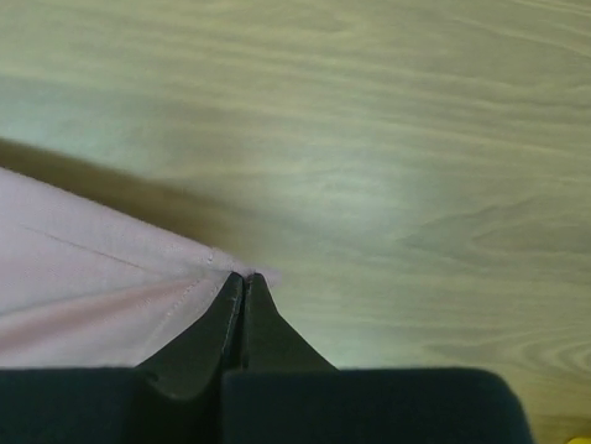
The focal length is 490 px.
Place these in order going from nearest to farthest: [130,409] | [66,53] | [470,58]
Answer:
[130,409] → [66,53] → [470,58]

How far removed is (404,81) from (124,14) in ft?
0.481

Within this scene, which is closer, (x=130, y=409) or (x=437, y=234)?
(x=130, y=409)

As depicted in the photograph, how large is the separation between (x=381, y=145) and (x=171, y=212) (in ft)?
0.380

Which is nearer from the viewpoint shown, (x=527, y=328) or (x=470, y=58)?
(x=470, y=58)

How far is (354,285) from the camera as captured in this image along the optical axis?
267mm

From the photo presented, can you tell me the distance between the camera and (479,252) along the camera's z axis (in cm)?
27.6

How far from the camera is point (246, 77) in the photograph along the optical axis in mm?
245

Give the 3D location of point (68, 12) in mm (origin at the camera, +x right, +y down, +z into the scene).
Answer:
(-111, -102, 228)

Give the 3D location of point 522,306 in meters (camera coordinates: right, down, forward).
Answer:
(0.129, 0.048, 0.284)

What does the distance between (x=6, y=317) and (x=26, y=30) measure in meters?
0.141

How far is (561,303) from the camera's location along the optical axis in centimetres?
28.7

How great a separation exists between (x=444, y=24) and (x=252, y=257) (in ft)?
0.520

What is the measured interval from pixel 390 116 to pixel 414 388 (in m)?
0.238

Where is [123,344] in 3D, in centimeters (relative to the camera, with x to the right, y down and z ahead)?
(-8.7, 6.2, 23.9)

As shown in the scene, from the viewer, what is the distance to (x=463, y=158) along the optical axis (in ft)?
0.879

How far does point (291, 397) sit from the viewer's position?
33 millimetres

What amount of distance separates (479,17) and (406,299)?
155 mm

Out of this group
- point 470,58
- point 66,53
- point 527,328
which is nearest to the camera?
point 66,53

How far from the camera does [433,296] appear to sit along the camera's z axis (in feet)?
0.902

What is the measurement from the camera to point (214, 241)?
252 mm

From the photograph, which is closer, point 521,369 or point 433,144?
point 433,144

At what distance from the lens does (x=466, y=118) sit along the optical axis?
265 mm
